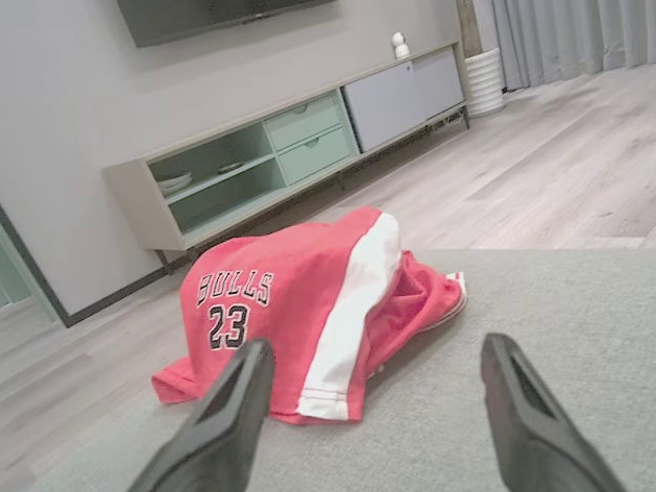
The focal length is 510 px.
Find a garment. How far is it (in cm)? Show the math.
Location: (315, 287)
Endpoints: (181, 290), (421, 330)
Apparent size = √((421 - 181)² + (330 - 290)²) = 243 px
Physical size ≈ 17.7 cm
Depth = focal length · physical size / apparent size = 510 · 17.7 / 243 = 37.1 cm
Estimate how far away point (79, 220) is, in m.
2.028
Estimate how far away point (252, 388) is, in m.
0.095
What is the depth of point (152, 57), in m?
2.132
